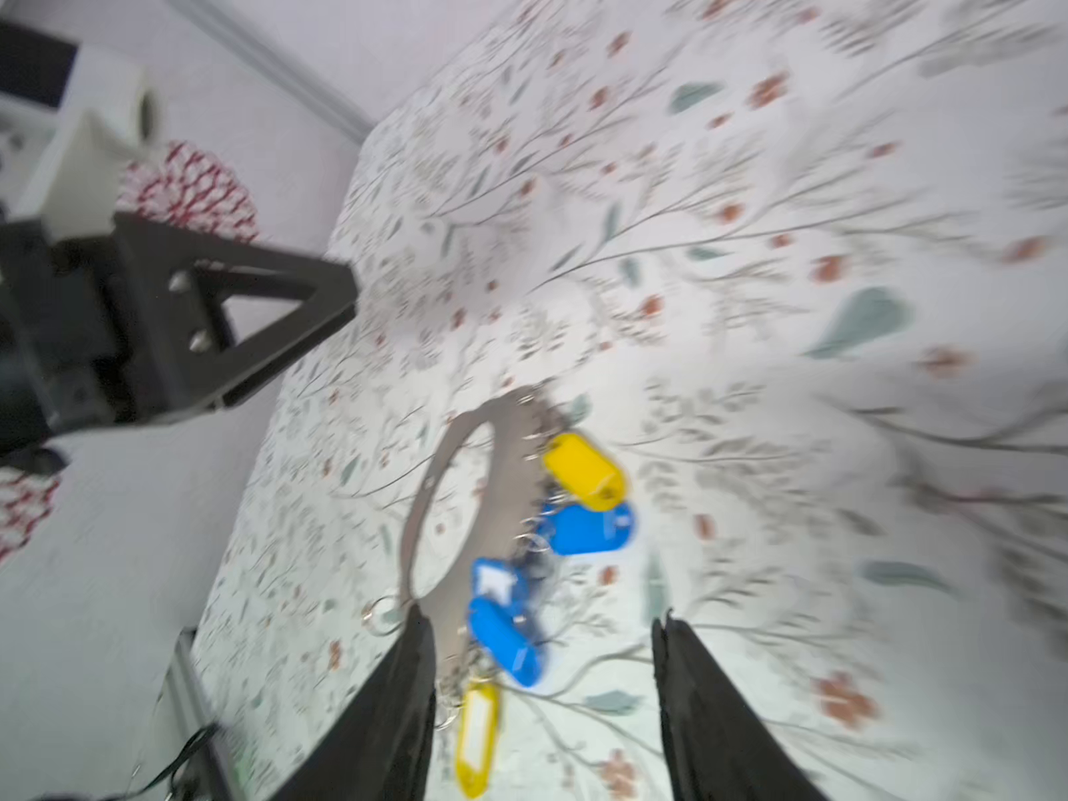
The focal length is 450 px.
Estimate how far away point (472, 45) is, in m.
0.499
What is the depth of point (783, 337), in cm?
17.8
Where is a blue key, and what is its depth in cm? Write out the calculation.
Pixel: (493, 627)
Edges: (470, 603), (539, 680)
Size in the image = sqrt((539 - 470)^2 + (680 - 603)^2) = 103 px
Real size ≈ 4.8 cm
Distance from the camera = focal length * real size / size in the image = 450 * 4.8 / 103 = 21.0 cm
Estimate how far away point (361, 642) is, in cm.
31.1
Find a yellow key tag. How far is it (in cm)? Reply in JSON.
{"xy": [591, 476], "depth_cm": 21.1}
